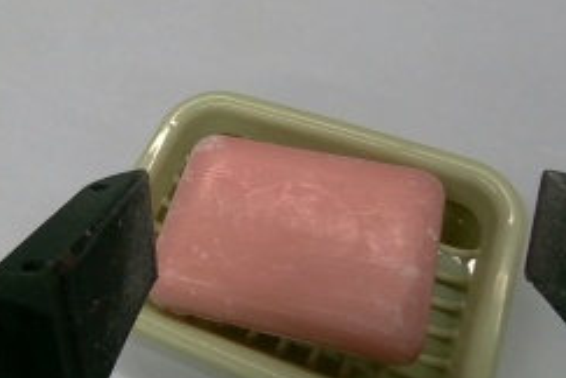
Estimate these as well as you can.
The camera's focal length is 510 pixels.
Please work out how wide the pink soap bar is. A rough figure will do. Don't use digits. five centimetres
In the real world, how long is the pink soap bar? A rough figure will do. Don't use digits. seven centimetres
